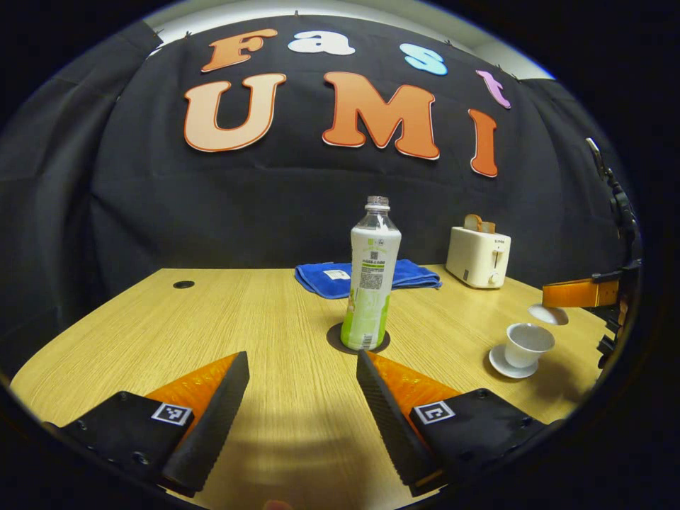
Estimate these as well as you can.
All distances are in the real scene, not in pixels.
Operator: Quick check: how far is point <195, 349> from point <207, 113>?
Robot: around 28.3 in
Operator: Which is nearest the camera out of point <241, 293> and point <387, 282>?
Robot: point <387, 282>
Operator: Let me know whether point <207, 113> is farther from the camera than 11 in. Return a boolean.
Robot: true
